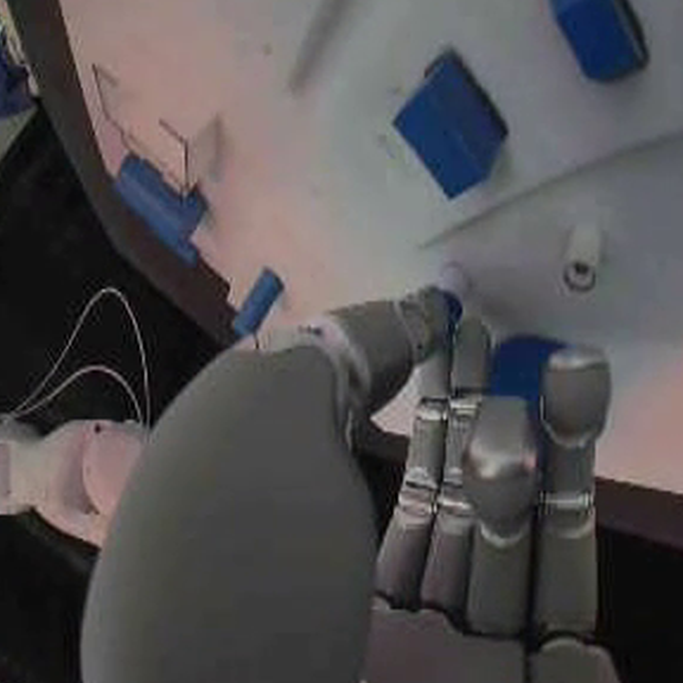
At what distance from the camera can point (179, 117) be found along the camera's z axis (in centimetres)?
13.2

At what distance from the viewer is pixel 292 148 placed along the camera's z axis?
0.126 m

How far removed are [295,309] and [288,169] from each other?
0.360ft

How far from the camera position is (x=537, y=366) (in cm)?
11.2

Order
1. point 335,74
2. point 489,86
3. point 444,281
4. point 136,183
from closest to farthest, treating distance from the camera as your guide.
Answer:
1. point 489,86
2. point 335,74
3. point 444,281
4. point 136,183

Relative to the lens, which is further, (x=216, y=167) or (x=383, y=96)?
(x=216, y=167)

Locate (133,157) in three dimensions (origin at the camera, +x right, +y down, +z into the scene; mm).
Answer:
(-134, -102, 179)

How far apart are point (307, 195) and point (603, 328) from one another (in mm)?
126

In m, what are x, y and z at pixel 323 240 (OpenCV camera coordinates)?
(-0.009, -0.040, 0.160)

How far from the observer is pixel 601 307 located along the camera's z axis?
0.088 m

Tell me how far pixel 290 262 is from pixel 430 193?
0.356 ft

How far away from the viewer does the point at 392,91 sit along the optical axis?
0.083 m

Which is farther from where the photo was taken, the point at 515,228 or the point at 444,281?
the point at 444,281

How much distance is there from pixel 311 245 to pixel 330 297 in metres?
0.035

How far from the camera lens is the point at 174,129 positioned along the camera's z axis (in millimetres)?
133

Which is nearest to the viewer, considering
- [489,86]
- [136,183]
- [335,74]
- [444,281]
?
[489,86]

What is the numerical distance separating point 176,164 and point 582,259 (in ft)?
0.580

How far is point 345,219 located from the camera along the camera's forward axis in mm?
139

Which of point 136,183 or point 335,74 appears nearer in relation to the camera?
point 335,74

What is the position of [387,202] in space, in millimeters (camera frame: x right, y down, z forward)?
(17, -42, 118)

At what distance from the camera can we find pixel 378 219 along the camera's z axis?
12.8 cm

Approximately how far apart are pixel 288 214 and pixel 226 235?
0.081 m

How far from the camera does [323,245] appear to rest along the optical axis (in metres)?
0.162
